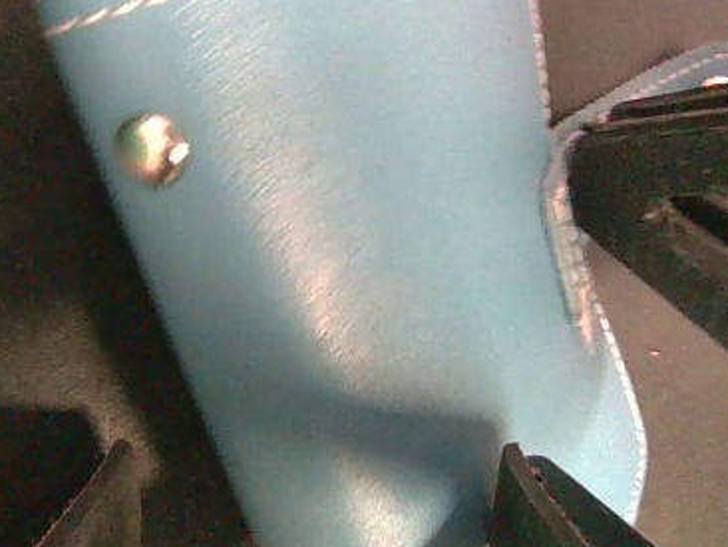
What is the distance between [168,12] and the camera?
0.068 metres

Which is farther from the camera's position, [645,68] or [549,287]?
[645,68]

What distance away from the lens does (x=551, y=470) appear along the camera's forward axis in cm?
8.7

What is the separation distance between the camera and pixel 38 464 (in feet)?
0.299

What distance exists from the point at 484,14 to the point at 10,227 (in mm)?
61

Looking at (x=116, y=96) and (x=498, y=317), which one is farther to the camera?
(x=498, y=317)

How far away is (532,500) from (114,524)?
4.4cm

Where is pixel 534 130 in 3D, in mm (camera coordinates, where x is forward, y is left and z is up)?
(108, -23, 20)

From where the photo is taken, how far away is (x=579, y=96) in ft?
0.450

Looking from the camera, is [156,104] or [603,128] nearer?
[156,104]

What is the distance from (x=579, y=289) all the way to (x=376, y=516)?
0.151 feet

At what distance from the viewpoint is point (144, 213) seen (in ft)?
0.238

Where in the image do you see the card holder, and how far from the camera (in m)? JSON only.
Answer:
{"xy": [351, 301], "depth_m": 0.081}

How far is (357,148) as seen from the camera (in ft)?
0.261

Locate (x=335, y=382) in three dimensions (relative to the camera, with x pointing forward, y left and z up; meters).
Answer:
(0.082, 0.003, -0.011)

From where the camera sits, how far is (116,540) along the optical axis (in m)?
0.086

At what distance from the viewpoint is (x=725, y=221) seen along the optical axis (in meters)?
0.118

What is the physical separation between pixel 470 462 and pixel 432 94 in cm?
4.3
